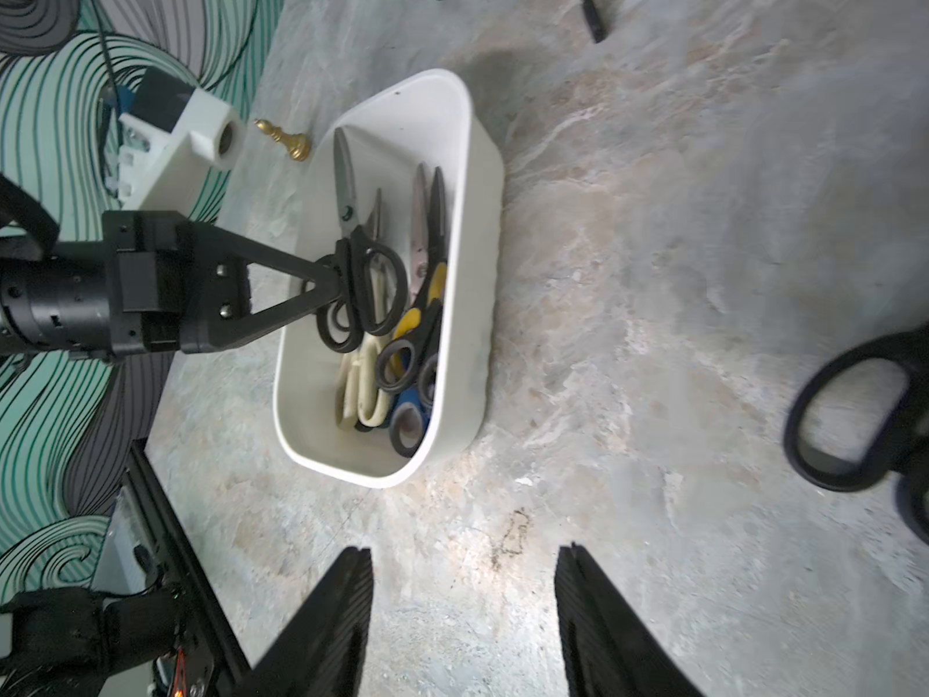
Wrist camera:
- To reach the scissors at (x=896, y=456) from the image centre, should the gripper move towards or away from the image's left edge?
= away from
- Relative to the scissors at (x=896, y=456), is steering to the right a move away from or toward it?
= toward
